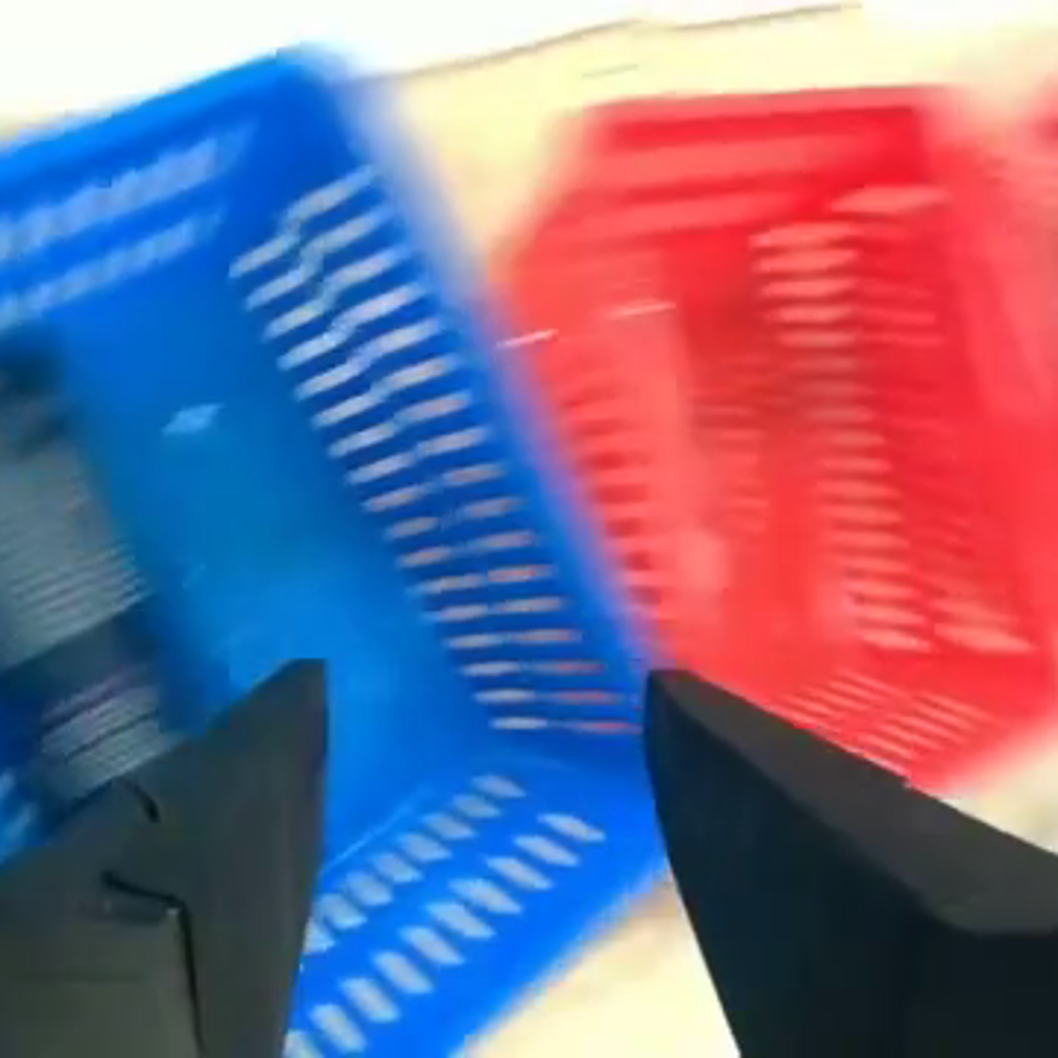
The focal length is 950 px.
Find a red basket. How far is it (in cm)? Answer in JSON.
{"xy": [783, 354], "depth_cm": 26.6}
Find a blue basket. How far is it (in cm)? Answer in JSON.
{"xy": [189, 245], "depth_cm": 19.1}
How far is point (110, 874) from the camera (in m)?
0.061
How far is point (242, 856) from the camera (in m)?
0.070
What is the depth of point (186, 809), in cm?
7.0
